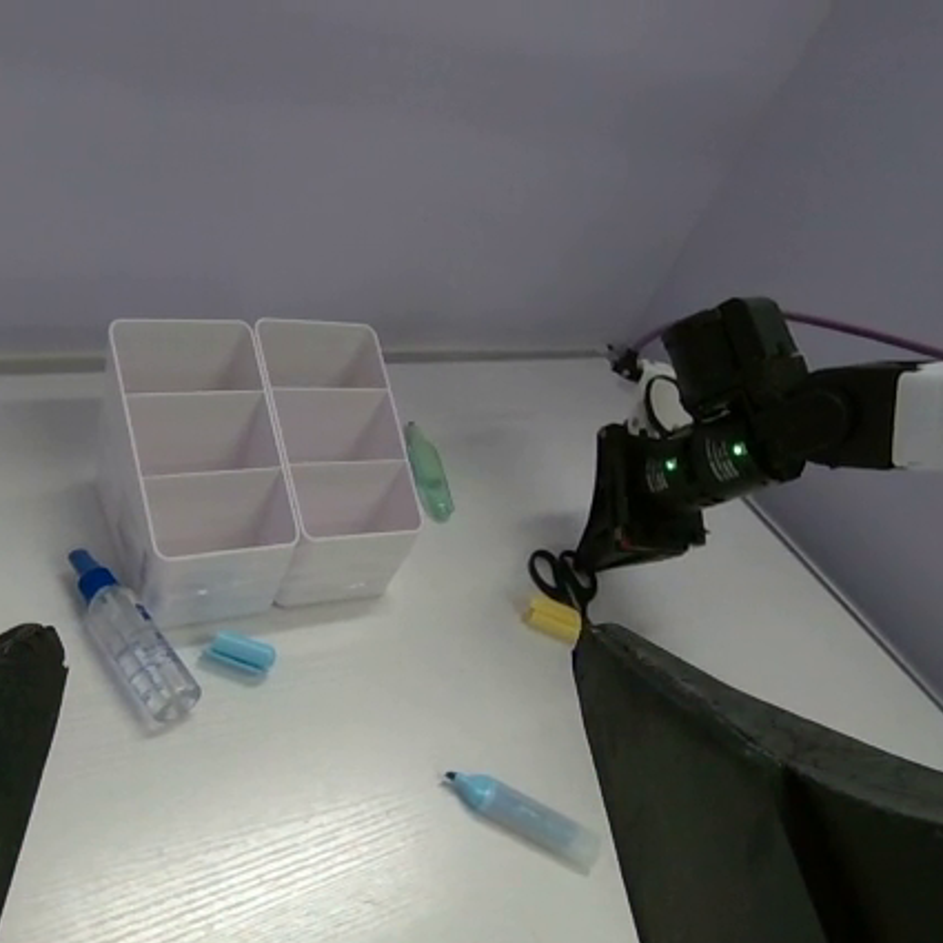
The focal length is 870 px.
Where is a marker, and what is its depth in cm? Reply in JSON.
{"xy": [500, 804], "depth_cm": 52.5}
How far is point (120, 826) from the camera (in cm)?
45.4
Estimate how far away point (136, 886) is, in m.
0.436
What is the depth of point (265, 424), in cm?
56.2
